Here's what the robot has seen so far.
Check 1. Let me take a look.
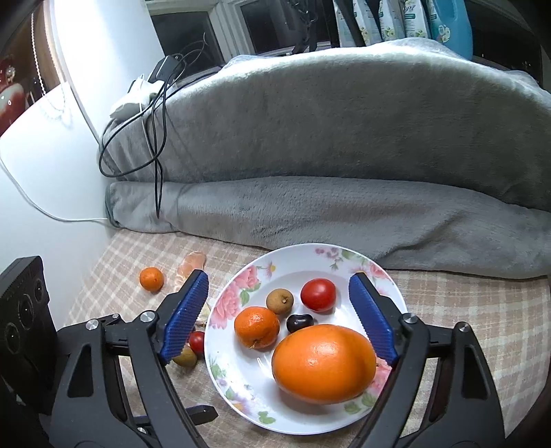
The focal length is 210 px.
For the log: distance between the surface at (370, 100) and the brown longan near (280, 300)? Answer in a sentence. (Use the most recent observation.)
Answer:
The distance separating the surface at (370, 100) and the brown longan near (280, 300) is roughly 19.0 cm.
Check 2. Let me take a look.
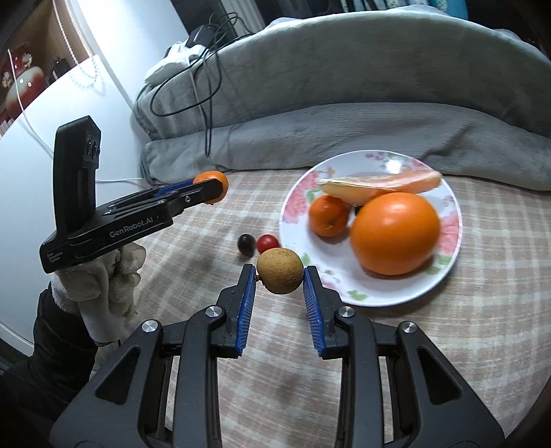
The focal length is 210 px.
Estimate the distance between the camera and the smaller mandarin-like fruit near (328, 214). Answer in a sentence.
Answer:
Along the camera's viewing axis, the smaller mandarin-like fruit near (328, 214) is 18.5 cm out.
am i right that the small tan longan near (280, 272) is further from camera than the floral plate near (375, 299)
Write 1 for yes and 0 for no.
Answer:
0
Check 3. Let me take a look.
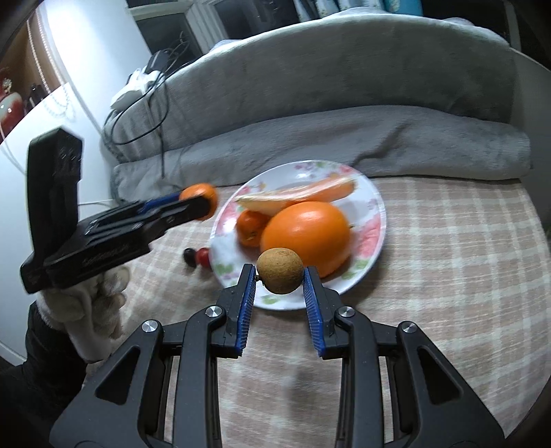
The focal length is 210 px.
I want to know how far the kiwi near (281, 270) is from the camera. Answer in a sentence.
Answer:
Measured from the camera, the kiwi near (281, 270) is 11.1 cm away.
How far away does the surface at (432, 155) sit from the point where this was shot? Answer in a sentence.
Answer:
The depth of the surface at (432, 155) is 19.3 cm.
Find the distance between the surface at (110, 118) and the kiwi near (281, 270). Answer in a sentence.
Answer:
The segment joining the surface at (110, 118) and the kiwi near (281, 270) has a length of 55.4 cm.
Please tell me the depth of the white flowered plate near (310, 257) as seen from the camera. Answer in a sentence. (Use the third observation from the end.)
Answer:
The image puts the white flowered plate near (310, 257) at a depth of 20.7 cm.
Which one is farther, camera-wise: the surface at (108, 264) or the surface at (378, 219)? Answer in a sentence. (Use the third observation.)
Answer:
Of the surface at (108, 264) and the surface at (378, 219), the more distant from the viewpoint is the surface at (378, 219).
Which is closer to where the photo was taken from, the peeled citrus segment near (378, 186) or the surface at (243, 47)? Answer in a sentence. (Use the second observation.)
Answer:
Checking the peeled citrus segment near (378, 186) against the surface at (243, 47), the one with less depth is the peeled citrus segment near (378, 186).
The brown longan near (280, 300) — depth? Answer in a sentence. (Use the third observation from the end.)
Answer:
Looking through the camera, the brown longan near (280, 300) is about 18.2 cm away.
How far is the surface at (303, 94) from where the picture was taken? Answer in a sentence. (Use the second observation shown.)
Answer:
The image puts the surface at (303, 94) at a depth of 25.8 cm.
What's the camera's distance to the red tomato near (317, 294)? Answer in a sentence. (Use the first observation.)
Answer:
The distance from the camera to the red tomato near (317, 294) is 17.3 cm.
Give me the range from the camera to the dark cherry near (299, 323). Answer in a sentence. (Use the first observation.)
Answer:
The dark cherry near (299, 323) appears at a camera distance of 16.6 cm.
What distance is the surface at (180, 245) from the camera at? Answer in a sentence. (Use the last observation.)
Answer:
Along the camera's viewing axis, the surface at (180, 245) is 28.4 cm out.
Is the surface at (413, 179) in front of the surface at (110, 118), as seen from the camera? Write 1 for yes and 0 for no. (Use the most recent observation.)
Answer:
1
